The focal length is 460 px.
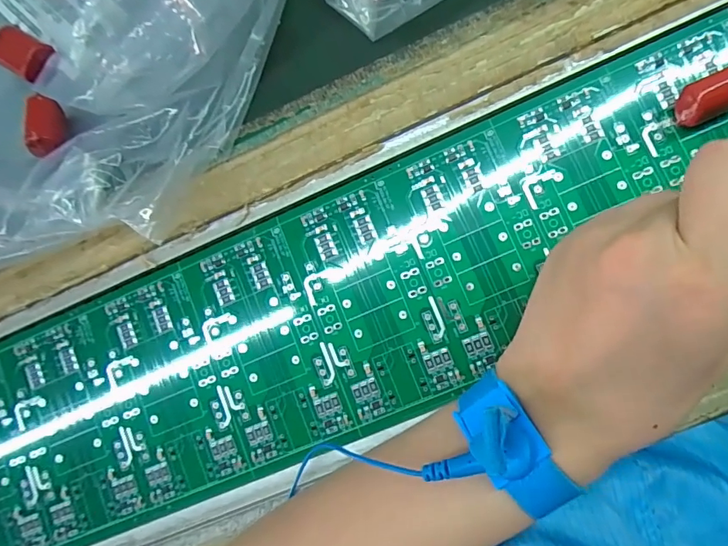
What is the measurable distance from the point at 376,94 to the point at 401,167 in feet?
0.128

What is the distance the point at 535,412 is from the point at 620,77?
0.168 meters

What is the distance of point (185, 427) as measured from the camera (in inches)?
10.48

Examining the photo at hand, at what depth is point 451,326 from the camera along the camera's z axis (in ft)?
0.759

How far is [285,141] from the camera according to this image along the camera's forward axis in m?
0.240

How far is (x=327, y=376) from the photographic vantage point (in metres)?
0.246

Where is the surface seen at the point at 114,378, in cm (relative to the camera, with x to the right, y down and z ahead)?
(-13.8, 5.8, 27.5)

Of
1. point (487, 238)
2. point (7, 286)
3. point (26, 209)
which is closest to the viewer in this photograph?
point (487, 238)

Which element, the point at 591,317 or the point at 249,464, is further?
the point at 249,464

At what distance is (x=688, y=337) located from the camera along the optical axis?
127 millimetres

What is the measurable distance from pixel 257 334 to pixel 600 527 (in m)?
0.249

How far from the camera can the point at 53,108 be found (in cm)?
26.1

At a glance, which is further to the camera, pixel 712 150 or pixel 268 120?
pixel 268 120

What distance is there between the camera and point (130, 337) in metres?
0.273

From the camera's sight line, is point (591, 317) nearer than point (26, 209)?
Yes

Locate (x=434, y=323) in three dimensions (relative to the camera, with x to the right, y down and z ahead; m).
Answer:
(0.037, 0.025, 0.233)

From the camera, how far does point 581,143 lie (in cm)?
21.5

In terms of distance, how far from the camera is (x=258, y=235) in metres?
0.256

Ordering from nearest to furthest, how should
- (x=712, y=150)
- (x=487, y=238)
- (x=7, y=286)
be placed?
(x=712, y=150)
(x=487, y=238)
(x=7, y=286)

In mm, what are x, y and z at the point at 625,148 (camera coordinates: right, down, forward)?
(129, -61, 210)

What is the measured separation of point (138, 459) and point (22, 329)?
105 mm

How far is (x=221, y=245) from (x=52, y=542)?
0.194 metres

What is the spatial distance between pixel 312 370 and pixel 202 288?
3.00 inches
